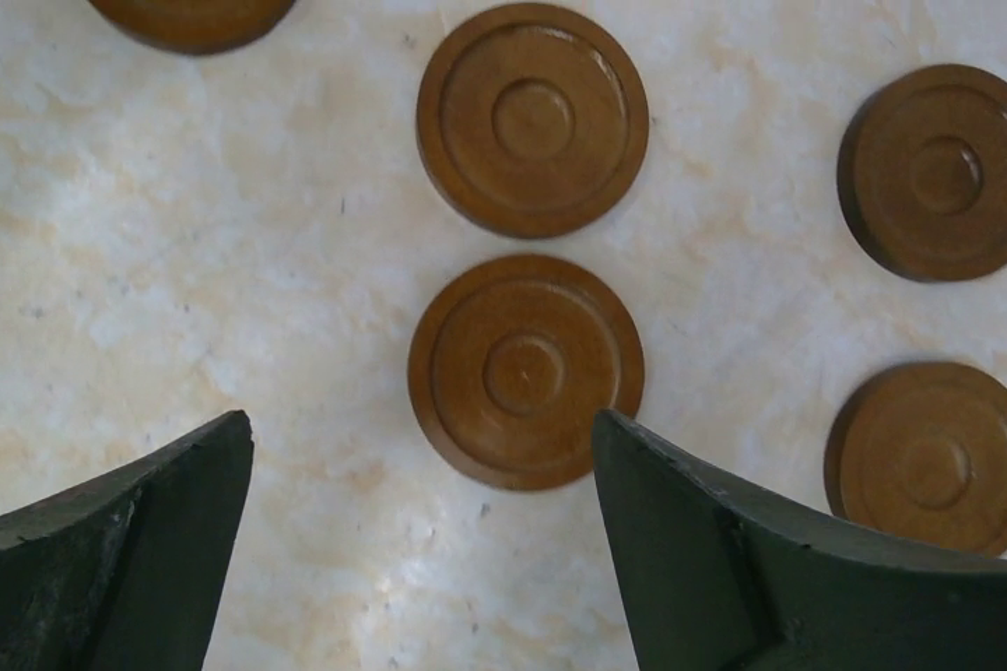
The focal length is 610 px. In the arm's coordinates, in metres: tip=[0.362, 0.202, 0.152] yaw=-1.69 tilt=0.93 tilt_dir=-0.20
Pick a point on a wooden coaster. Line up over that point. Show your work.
Wooden coaster: at (525, 359)
Going straight down, the gripper lands at: (393, 399)
Gap right in the picture ≈ 0.060 m
Gap up in the picture ≈ 0.018 m
Picture right, in the arm's axes = (cos(yaw), sin(yaw)) = (cos(-1.69), sin(-1.69)) = (-0.119, -0.993)
Picture up, in the arm's axes = (-sin(yaw), cos(yaw)) = (0.993, -0.119)
Move = gap right × picture right + gap up × picture up = 0.060 × (-0.119, -0.993) + 0.018 × (0.993, -0.119) = (0.011, -0.062) m
Target = tip + move = (0.362, 0.202) + (0.011, -0.062) = (0.373, 0.140) m
Length of the move = √(0.011² + (-0.062)²) = 0.063 m
Lined up to begin with (within 0.02 m)? 0.063 ≥ 0.02, so no
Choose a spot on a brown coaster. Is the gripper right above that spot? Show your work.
Brown coaster: at (533, 118)
Going straight down, the gripper lands at: (393, 399)
Gap right in the picture ≈ 0.063 m
Gap up in the picture ≈ 0.131 m
Picture right, in the arm's axes = (cos(yaw), sin(yaw)) = (cos(-1.69), sin(-1.69)) = (-0.119, -0.993)
Picture up, in the arm's axes = (-sin(yaw), cos(yaw)) = (0.993, -0.119)
Move = gap right × picture right + gap up × picture up = 0.063 × (-0.119, -0.993) + 0.131 × (0.993, -0.119) = (0.123, -0.078) m
Target = tip + move = (0.362, 0.202) + (0.123, -0.078) = (0.485, 0.124) m
Length of the move = √(0.123² + (-0.078)²) = 0.146 m
Lined up (within 0.02 m)? 0.146 ≥ 0.02, so no
